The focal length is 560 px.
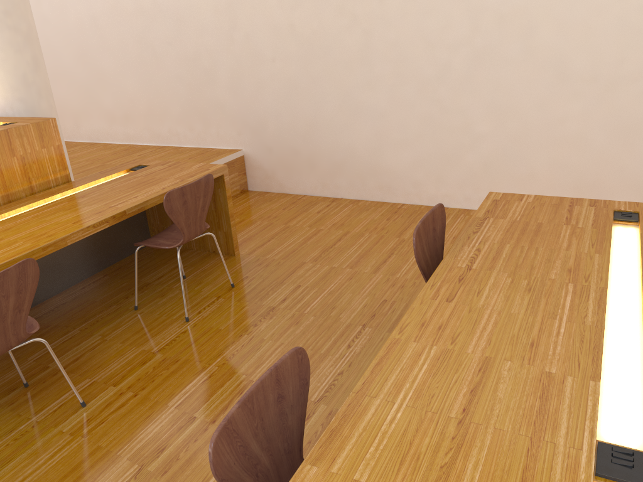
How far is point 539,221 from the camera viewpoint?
221 centimetres

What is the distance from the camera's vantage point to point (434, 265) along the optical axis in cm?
218

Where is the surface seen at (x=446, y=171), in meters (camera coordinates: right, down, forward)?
(0.93, -0.52, 4.13)

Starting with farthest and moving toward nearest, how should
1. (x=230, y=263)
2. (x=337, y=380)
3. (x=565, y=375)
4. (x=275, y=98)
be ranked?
1. (x=275, y=98)
2. (x=230, y=263)
3. (x=337, y=380)
4. (x=565, y=375)

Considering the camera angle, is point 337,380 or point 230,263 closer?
point 337,380

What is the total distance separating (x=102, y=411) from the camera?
2.27 meters

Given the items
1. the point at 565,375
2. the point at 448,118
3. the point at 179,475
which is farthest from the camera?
the point at 448,118

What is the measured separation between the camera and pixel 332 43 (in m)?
4.17

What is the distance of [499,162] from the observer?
3.94m

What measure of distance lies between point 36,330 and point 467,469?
68.2 inches

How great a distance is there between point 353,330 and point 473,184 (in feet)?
6.17

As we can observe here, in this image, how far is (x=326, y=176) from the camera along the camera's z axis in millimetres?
4617

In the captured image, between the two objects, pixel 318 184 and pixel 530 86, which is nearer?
pixel 530 86

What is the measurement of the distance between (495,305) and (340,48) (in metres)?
3.02

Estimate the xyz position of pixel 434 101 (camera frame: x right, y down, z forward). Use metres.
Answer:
(0.81, -1.00, 3.98)

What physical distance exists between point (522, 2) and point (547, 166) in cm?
108

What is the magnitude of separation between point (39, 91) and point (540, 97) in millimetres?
3256

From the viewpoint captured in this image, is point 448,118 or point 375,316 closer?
point 375,316

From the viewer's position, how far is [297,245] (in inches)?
148

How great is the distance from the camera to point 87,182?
330 cm

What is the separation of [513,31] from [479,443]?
3.16m

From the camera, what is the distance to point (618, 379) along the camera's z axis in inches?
51.9

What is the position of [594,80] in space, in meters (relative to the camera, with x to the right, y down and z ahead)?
(1.71, -1.01, 3.48)
